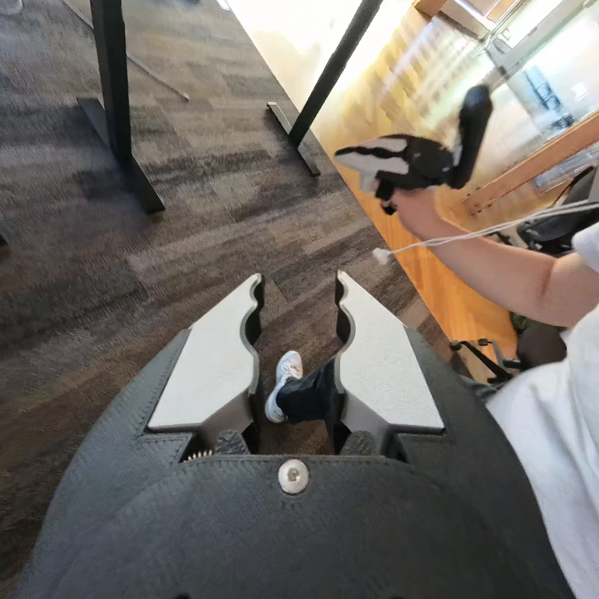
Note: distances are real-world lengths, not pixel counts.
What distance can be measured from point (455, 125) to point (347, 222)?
3.402m

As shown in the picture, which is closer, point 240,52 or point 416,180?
point 416,180

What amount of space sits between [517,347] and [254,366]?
1.816 meters

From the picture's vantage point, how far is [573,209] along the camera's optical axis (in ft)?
1.841

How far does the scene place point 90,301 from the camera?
86.8 centimetres

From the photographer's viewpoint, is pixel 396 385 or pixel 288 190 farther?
pixel 288 190

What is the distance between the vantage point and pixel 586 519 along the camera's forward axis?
6.80 inches

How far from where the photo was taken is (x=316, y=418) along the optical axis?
2.571 feet

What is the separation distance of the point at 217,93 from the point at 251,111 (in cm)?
20.8

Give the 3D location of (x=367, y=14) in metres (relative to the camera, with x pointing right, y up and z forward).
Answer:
(0.297, 1.234, 1.099)

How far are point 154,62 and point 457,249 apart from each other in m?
1.808

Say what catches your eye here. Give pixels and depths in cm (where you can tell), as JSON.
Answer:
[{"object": "white cord", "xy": [491, 229]}, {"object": "carpet", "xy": [194, 198], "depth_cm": 119.6}]

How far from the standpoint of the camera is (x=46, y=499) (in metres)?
0.682

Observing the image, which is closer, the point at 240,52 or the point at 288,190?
the point at 288,190

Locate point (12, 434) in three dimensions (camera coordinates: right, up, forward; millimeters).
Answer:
(-766, -363, 691)

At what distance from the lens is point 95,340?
2.759 ft

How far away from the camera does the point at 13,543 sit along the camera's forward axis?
0.635 meters

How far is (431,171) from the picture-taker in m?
0.341
